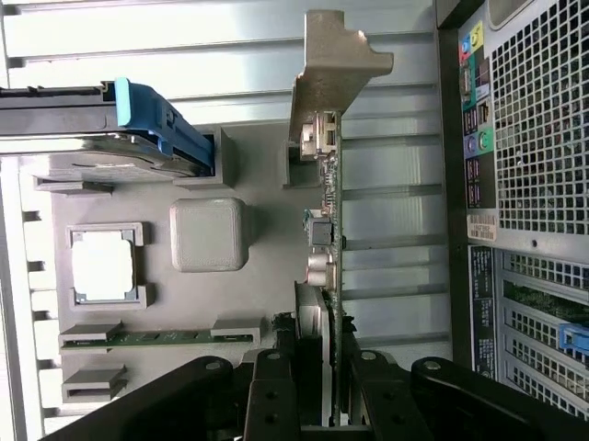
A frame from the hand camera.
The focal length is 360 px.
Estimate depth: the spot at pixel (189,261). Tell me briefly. The spot at pixel (189,261) is at a depth of 13.9 cm.
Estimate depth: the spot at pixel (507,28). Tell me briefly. The spot at pixel (507,28) is at a depth of 20.7 cm.
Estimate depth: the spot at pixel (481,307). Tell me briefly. The spot at pixel (481,307) is at a depth of 27.2 cm.
